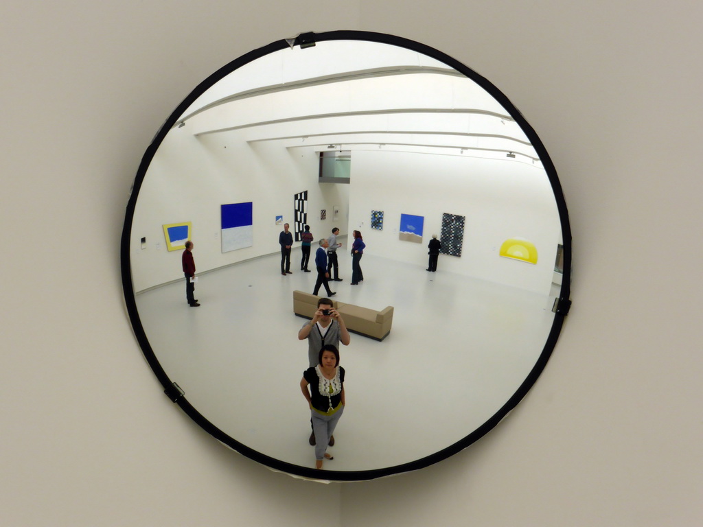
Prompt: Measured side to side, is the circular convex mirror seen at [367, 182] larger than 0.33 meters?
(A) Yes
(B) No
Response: (A)

